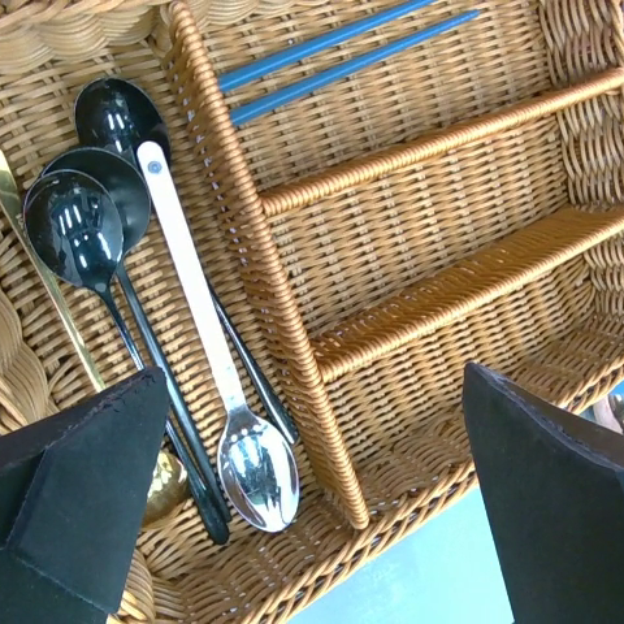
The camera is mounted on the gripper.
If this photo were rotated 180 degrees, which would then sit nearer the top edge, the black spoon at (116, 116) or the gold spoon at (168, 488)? the gold spoon
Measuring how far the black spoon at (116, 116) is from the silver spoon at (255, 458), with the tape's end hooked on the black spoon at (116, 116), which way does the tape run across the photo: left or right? right
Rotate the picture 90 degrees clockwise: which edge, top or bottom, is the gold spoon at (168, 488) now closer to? top
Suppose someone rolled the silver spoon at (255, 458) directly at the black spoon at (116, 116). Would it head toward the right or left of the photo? left
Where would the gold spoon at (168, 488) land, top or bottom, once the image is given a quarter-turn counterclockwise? bottom
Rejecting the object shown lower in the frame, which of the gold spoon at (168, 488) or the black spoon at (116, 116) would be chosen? the black spoon
